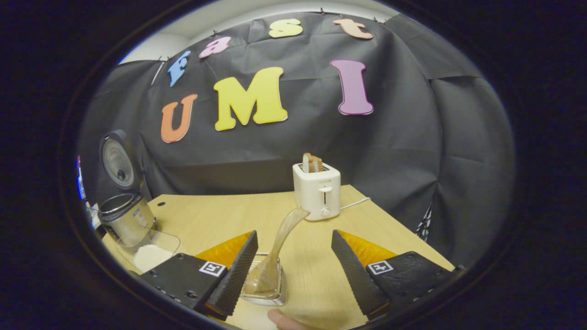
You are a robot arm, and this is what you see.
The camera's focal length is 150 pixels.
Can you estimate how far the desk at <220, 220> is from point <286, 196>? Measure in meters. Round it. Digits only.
0.31
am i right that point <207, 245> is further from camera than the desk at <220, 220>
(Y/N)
N
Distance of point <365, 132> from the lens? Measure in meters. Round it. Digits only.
0.58
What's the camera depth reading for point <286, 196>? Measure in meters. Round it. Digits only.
0.67
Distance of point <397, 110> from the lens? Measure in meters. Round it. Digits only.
0.50
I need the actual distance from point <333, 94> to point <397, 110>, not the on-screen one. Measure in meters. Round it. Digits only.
0.32
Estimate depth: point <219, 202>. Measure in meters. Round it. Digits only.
0.65
